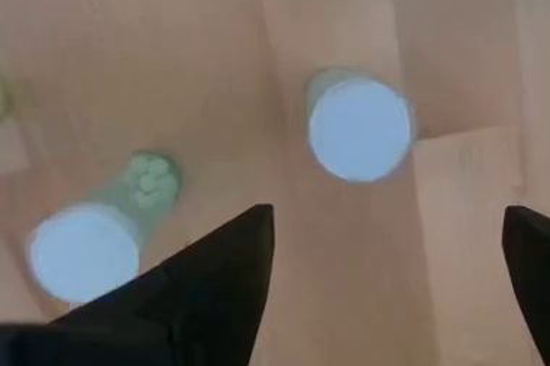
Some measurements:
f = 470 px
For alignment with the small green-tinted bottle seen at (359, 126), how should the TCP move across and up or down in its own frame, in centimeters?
0.7 left; 2.1 up
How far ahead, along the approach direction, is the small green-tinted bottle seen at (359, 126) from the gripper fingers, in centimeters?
1.0
